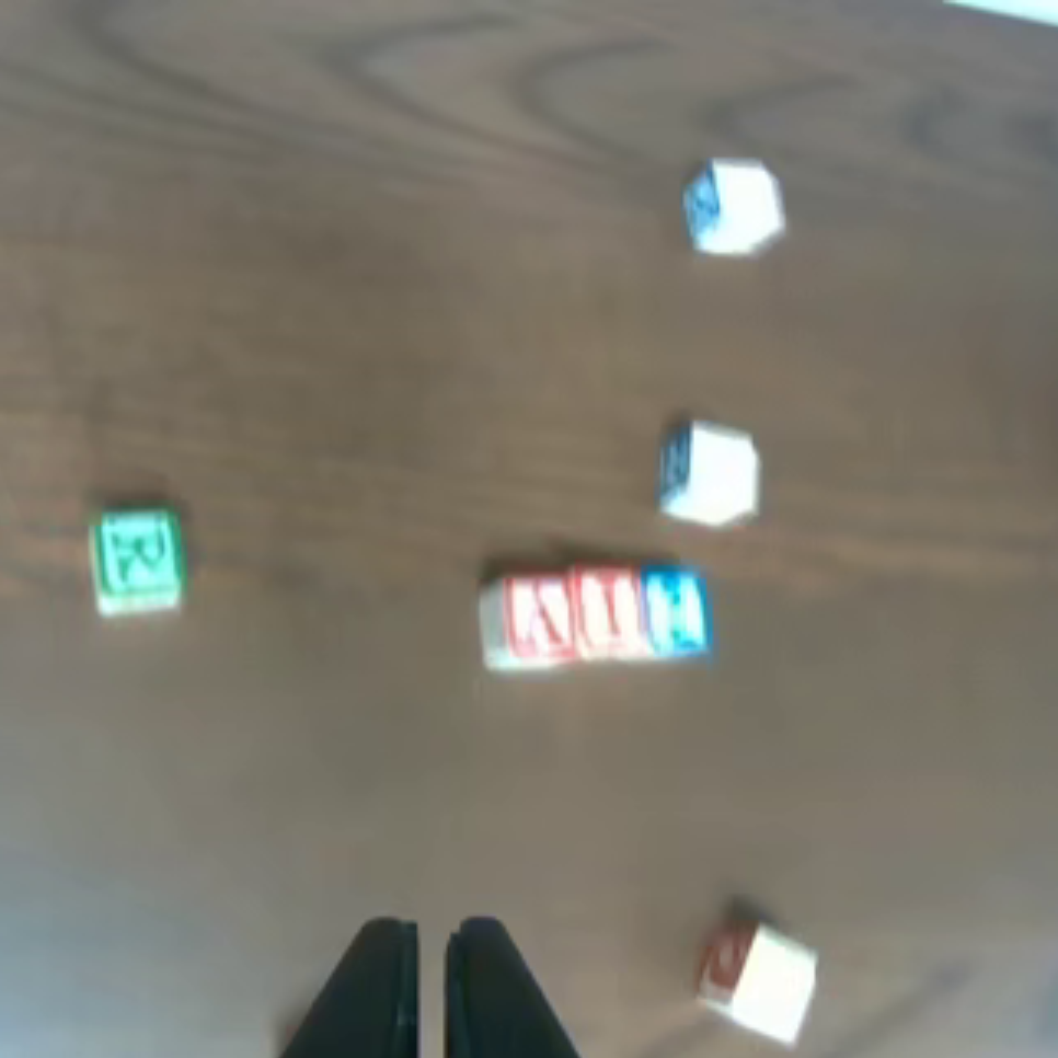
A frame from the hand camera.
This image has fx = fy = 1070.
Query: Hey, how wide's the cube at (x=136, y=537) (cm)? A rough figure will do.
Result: approx. 3 centimetres
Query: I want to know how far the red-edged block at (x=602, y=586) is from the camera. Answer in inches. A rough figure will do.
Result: approx. 17 inches
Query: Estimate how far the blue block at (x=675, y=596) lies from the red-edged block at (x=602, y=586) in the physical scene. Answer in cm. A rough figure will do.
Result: approx. 3 centimetres
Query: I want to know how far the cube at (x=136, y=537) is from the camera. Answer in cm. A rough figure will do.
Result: approx. 39 centimetres
